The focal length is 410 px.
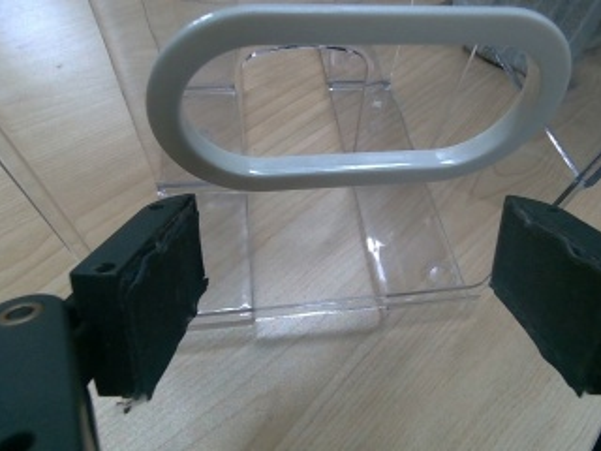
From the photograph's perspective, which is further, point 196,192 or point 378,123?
point 378,123

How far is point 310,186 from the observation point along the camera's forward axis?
0.093m

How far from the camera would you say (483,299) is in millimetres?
183

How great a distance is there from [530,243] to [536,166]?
17.3cm

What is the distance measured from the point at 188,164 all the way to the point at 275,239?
11.8 centimetres

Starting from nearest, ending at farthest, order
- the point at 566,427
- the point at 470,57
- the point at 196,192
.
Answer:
the point at 566,427 → the point at 196,192 → the point at 470,57

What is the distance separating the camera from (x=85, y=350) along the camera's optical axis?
0.237 ft

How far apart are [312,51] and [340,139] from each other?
0.307 feet

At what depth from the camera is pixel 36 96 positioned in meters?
0.257

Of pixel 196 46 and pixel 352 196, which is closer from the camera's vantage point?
pixel 196 46

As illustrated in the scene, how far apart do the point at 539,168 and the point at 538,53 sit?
7.83 inches

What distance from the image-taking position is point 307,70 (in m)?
0.281

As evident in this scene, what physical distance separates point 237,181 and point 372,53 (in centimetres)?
24.5

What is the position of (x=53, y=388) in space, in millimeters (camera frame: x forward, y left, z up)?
(55, 32, -21)

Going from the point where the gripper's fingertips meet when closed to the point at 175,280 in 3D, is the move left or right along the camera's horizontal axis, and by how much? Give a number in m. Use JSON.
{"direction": "left", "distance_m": 0.043}

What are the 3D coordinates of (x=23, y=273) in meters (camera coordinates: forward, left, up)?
(0.187, 0.123, -0.021)

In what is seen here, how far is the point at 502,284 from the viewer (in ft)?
0.329

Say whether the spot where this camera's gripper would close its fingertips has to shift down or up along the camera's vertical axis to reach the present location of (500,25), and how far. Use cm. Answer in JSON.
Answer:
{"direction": "up", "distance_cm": 3.2}

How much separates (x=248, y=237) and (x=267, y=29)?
0.142 metres

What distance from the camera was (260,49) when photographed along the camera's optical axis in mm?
293

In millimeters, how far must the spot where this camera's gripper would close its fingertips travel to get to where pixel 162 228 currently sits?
51

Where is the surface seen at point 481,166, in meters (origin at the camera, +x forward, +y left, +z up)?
(0.091, -0.041, 0.014)

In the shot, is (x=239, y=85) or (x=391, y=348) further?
(x=239, y=85)

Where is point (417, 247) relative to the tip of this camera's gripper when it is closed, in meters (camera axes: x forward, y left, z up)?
(0.089, -0.042, -0.009)

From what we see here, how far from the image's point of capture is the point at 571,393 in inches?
6.28

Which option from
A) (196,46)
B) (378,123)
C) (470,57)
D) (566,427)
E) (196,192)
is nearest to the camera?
(196,46)

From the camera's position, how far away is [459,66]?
0.950 feet
